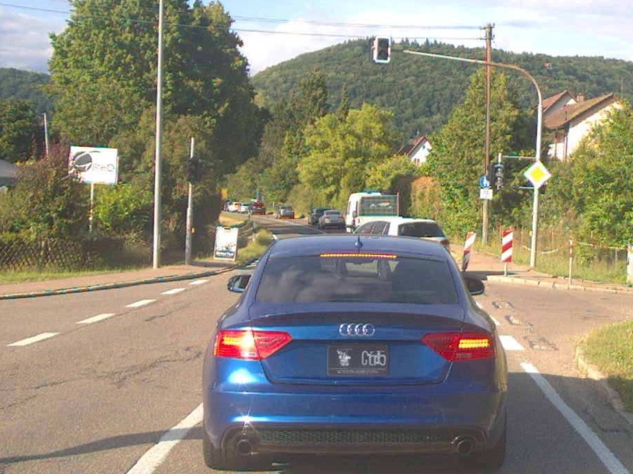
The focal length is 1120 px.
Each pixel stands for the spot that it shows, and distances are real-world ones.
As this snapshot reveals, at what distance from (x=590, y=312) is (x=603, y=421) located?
11009 mm

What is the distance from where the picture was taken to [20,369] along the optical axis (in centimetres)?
1198

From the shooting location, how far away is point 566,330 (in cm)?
1572

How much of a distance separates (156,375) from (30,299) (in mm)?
12488

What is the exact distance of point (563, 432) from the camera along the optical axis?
801cm

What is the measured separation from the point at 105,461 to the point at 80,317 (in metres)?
11.7

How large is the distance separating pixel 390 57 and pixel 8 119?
24.9m

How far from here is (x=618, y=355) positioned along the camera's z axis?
11.5 metres

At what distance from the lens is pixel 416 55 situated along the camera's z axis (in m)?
32.3

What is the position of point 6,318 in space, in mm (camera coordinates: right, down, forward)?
(-4874, 1231, 18508)

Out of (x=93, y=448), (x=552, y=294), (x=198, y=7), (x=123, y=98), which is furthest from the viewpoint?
(x=198, y=7)

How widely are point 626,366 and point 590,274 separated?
19.8m

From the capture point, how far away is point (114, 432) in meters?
8.25

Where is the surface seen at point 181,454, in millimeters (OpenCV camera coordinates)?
(-828, 1296, 7146)

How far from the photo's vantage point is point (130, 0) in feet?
240

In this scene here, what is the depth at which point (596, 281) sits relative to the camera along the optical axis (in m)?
28.2

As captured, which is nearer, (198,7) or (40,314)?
(40,314)

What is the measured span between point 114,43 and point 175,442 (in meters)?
65.4

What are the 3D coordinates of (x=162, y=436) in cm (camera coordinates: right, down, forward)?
(-104, 131, 788)

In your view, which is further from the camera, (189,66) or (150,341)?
(189,66)

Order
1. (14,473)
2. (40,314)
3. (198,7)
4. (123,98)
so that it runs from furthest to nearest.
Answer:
1. (198,7)
2. (123,98)
3. (40,314)
4. (14,473)

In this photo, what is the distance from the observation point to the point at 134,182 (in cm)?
4917

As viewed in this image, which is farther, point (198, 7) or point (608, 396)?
point (198, 7)
